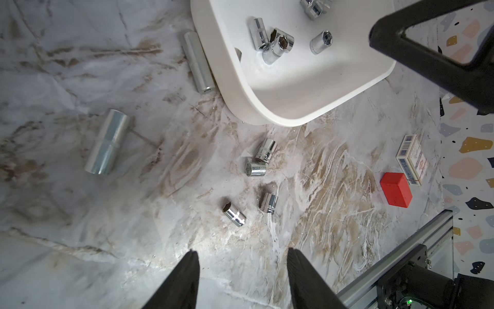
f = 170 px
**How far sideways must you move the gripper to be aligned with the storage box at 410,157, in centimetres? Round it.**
Right by 33cm

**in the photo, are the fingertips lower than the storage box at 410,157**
Yes

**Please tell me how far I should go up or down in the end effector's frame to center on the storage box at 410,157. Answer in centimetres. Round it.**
Down by 6cm

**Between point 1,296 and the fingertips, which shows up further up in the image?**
The fingertips

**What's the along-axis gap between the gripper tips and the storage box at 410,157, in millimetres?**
246mm

